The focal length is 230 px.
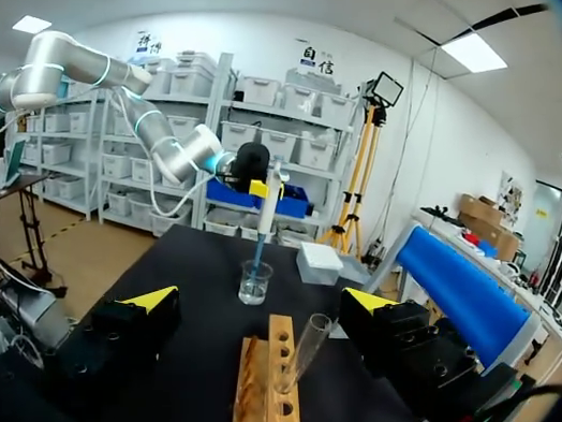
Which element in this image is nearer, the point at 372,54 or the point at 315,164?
the point at 315,164

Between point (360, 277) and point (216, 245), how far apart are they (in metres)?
0.452

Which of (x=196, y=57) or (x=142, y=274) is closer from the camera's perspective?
(x=142, y=274)

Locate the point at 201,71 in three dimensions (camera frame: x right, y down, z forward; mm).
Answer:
(-665, -1211, 1598)

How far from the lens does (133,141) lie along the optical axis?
169.3 centimetres

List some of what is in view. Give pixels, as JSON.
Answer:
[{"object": "rack", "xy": [266, 410]}]

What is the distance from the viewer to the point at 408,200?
2.534 metres

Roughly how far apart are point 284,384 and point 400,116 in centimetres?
278.1

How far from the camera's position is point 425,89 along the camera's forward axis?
2118mm

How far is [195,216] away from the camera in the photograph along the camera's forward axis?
1923mm

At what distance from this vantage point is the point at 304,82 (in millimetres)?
2082

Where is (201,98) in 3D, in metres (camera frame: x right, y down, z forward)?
(-0.642, -0.933, 1.617)

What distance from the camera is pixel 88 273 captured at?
1.198 metres

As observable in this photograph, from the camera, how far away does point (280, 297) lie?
1.678 ft

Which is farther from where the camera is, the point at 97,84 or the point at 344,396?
the point at 97,84

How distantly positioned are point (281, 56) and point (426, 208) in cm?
223.8

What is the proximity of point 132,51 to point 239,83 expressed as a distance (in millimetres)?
1574

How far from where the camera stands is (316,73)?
2068mm
